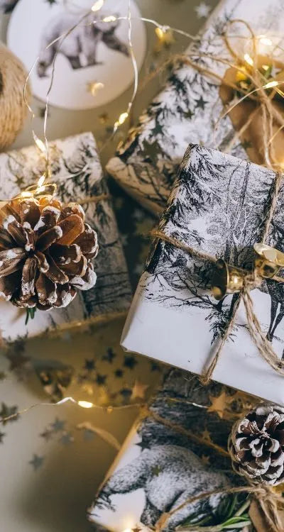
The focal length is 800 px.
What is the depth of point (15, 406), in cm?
51.0
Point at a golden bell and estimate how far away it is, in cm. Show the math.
Position in the image: (226, 279)
Edges: (214, 296), (236, 267)
Apparent size = √((236 - 214)² + (296 - 267)²) = 36 px
Real size ≈ 1.8 cm
Distance from the camera = focal length · real size / apparent size = 800 · 1.8 / 36 = 40.0 cm
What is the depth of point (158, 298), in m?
0.412
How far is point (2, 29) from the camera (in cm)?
52.5
